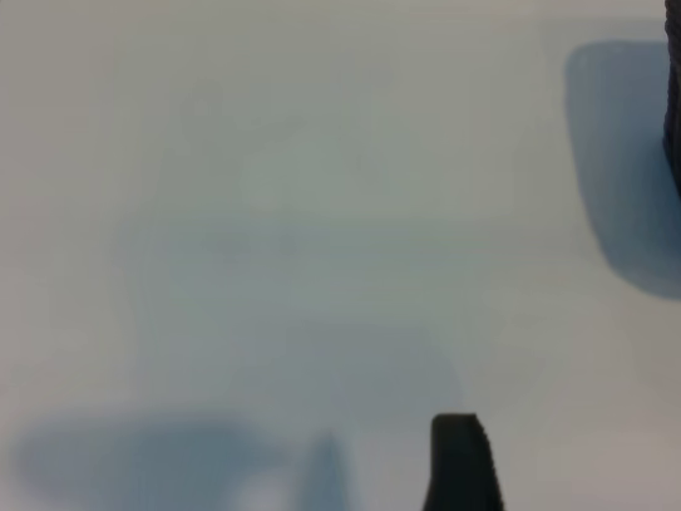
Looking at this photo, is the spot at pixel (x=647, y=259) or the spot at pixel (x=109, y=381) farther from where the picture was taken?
The spot at pixel (x=647, y=259)
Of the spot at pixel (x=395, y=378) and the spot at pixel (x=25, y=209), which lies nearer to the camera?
The spot at pixel (x=395, y=378)
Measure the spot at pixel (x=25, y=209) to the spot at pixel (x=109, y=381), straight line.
13.0cm
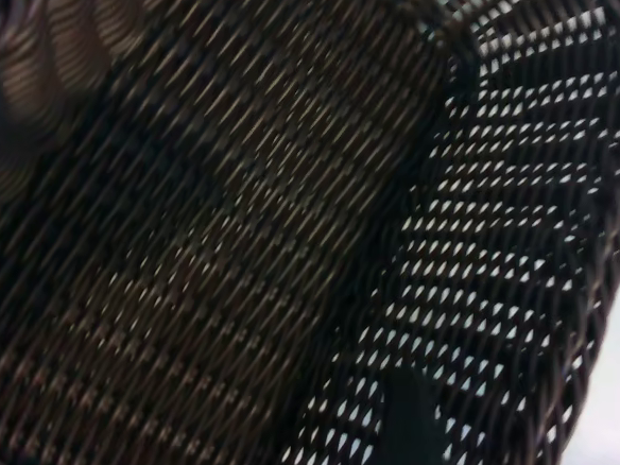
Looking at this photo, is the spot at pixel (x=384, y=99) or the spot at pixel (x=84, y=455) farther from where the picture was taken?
The spot at pixel (x=384, y=99)
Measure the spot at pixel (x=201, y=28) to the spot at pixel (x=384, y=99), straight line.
11.3cm
